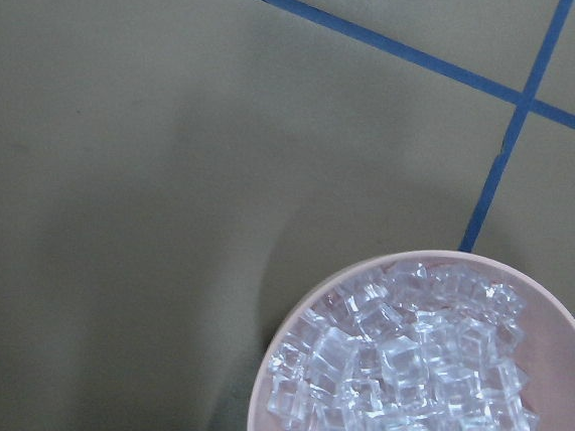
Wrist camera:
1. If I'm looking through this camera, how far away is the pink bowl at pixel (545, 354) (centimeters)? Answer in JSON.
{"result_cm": 29.1}
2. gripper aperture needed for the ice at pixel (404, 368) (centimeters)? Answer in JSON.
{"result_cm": 2.6}
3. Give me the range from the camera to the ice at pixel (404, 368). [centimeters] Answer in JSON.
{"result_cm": 29.1}
